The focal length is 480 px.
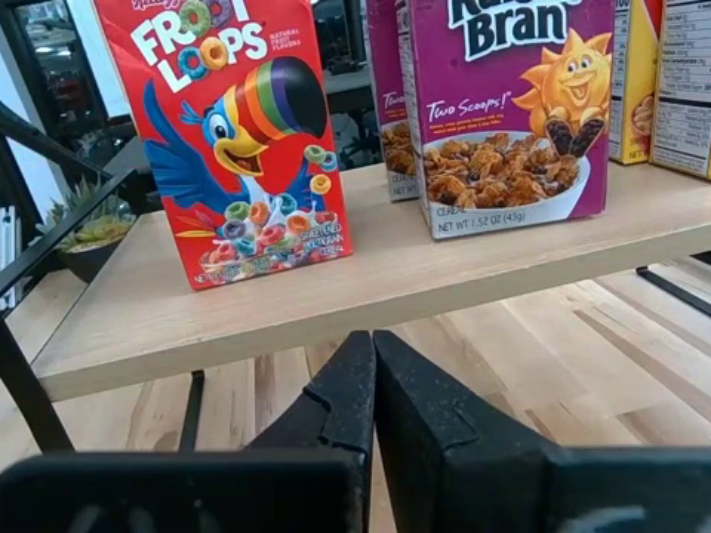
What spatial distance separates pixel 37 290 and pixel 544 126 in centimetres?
68.5

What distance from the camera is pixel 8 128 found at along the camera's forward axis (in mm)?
617

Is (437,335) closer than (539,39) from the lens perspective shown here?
No

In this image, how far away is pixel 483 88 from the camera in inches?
7.37

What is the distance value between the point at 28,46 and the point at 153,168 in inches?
158.92

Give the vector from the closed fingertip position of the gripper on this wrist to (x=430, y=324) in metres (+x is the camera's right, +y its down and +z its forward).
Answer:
(0.060, 0.032, 0.314)

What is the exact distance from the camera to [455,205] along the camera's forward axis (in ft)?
0.678

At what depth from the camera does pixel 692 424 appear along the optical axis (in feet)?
0.948

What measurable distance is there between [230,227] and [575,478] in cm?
18.0

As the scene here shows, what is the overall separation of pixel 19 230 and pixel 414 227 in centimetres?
65.6

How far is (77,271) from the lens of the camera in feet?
1.954

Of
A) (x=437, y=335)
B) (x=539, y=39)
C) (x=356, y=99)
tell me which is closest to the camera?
(x=539, y=39)

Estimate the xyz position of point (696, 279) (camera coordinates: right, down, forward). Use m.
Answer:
(0.292, 0.011, 0.425)

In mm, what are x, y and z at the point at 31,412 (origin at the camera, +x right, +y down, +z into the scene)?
(-117, 52, 165)

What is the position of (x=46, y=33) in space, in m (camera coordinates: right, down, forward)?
(-2.168, -1.637, 3.222)

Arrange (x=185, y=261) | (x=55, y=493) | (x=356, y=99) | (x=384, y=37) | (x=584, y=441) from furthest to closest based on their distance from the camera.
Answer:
(x=356, y=99)
(x=584, y=441)
(x=384, y=37)
(x=185, y=261)
(x=55, y=493)

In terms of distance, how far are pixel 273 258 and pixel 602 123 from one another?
0.475 feet

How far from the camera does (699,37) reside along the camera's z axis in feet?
0.681

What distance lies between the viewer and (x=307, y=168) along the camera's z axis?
7.73 inches

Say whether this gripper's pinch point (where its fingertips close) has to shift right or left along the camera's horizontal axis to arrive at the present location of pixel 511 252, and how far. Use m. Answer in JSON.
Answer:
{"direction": "right", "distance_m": 0.057}

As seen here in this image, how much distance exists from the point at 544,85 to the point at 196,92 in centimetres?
13.2

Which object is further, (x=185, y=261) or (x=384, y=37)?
(x=384, y=37)

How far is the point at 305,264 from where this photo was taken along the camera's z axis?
0.214 metres

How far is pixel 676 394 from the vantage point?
1.019 ft

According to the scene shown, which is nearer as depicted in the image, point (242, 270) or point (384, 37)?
point (242, 270)

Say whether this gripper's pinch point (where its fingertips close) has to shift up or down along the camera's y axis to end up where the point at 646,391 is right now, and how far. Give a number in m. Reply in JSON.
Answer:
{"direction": "down", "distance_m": 0.062}

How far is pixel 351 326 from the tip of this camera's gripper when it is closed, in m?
0.071
